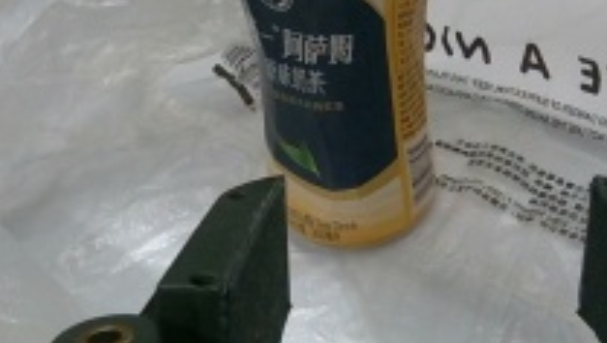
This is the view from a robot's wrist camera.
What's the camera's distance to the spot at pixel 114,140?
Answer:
Roughly 26.7 cm
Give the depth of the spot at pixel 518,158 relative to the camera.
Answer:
Roughly 23.7 cm
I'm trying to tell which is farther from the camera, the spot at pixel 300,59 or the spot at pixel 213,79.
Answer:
The spot at pixel 213,79
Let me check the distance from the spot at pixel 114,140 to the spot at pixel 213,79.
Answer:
Roughly 4.7 cm
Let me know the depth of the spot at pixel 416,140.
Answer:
Roughly 20.2 cm
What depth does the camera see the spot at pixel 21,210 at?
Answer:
Roughly 25.3 cm
